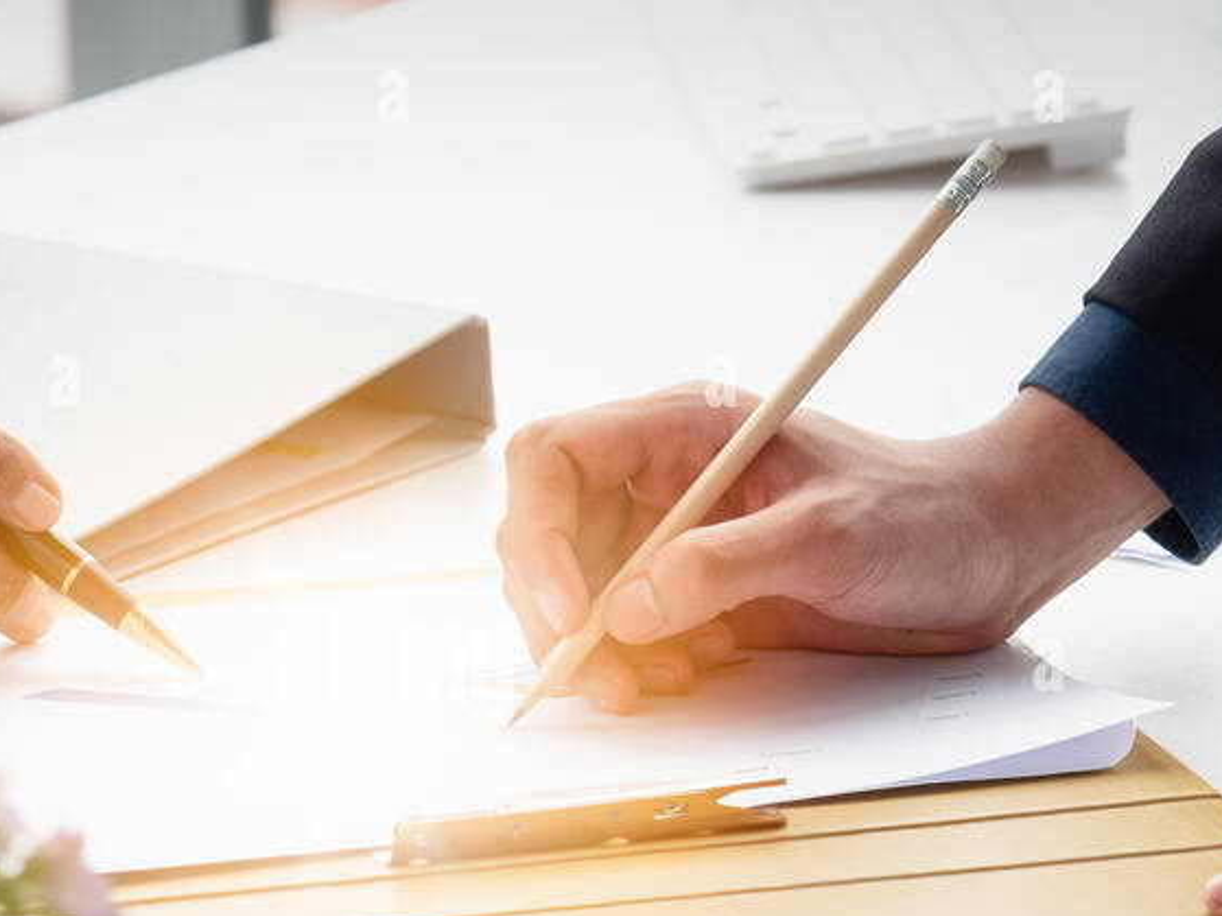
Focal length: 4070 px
From the camera, how far is pixel (538,910)? Tell me briefly.
Answer: Pixel (538,910) sits about 826mm away.
Give the depth of the white paper document @ (398,724) relative to the camera. Tell me briefly.
Answer: Depth: 921mm.
Where along the depth axis is pixel (790,468), counting from the camera? Tell me briefly.
Answer: Close to 985mm.
how far is it the white paper document @ (398,724) to the wooden pencil @ (768,418)
Tell me briefly.
Answer: About 119mm.
dist pixel (790,468) to pixel (1199,228)? Tell me briefly.
Answer: ~119mm
Find the depth of the wooden pencil @ (768,418). Tell me briefly.
Answer: The depth is 957mm.
How far is pixel (818,455) located from pixel (538,910)? Tell me briefly.
Answer: They're about 204mm apart.
In this picture, how far from the camera is pixel (818,455)? Tell me briefly.
Answer: Somewhere near 985mm.
